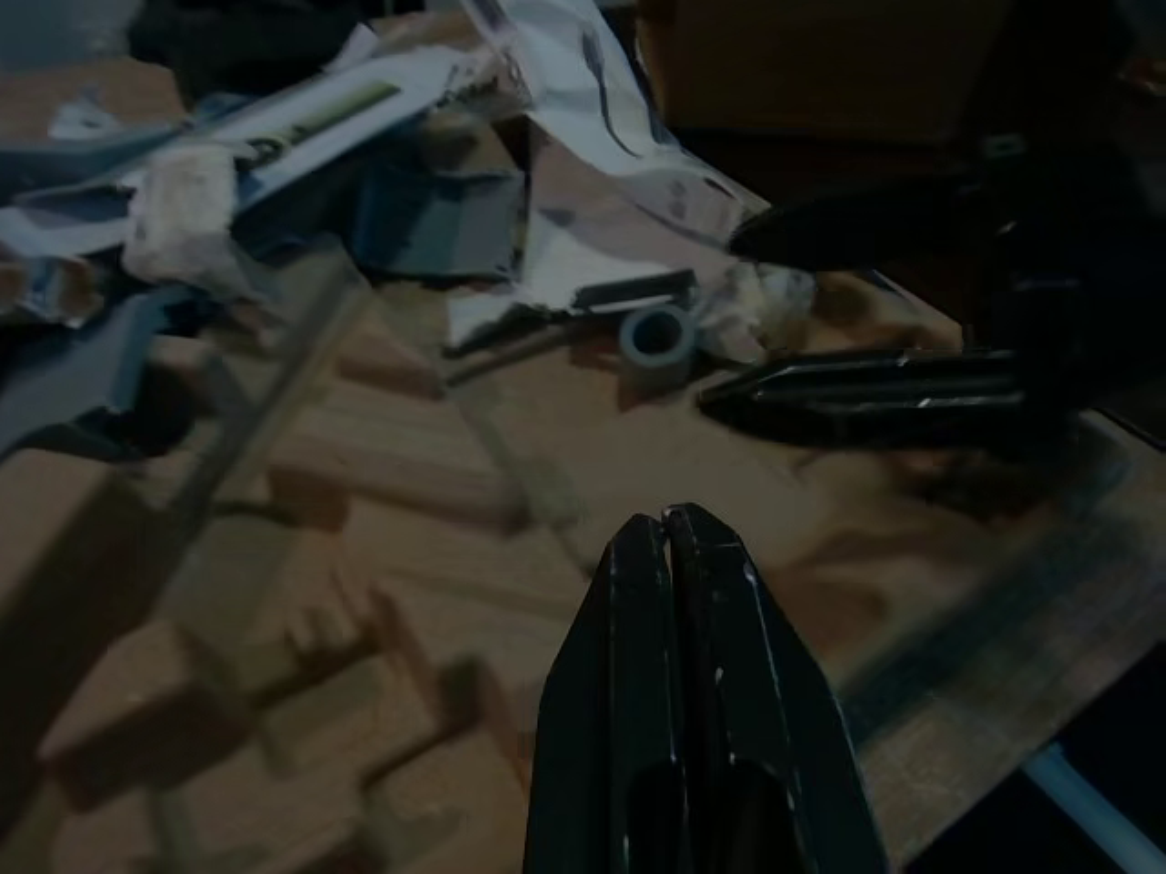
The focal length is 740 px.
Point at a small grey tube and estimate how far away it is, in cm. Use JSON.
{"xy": [658, 335], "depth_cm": 28.6}
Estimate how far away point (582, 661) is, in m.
0.078
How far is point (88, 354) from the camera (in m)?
0.220
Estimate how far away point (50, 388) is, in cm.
21.4
